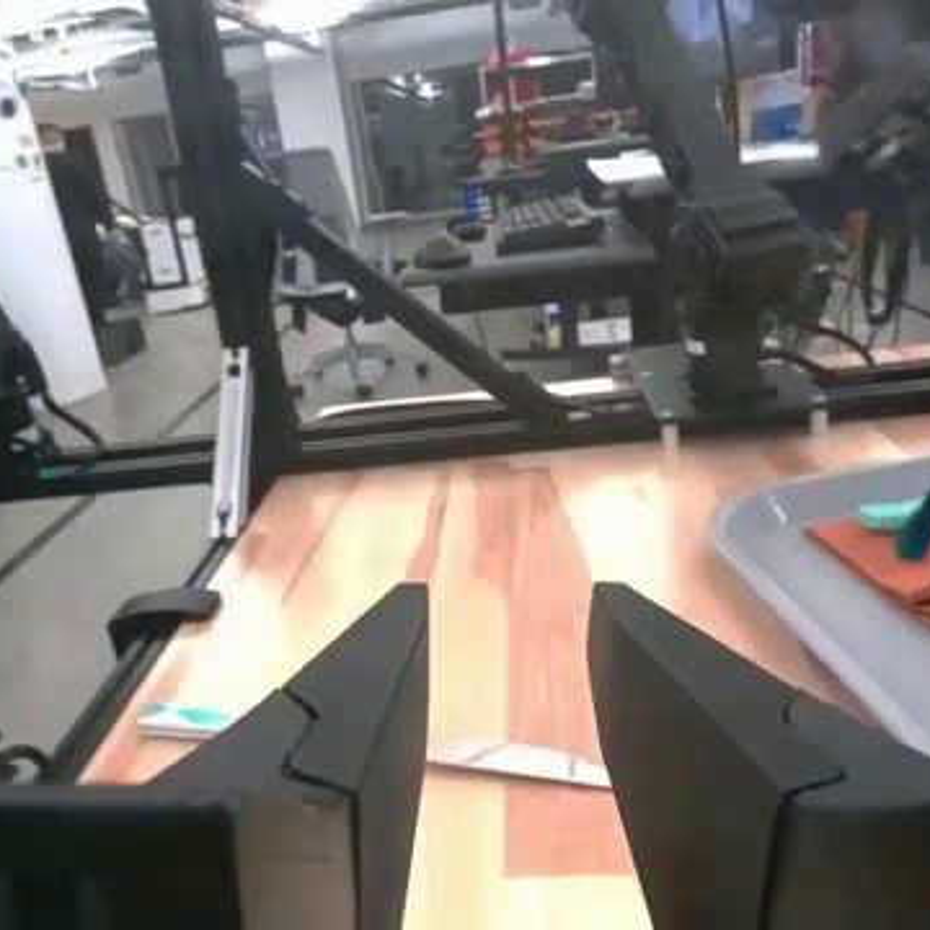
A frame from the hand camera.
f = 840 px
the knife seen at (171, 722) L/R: Left.
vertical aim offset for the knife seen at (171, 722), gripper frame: Down 7.3 inches.
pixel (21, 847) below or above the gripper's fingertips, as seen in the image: Below.
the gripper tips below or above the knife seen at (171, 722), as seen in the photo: Above.
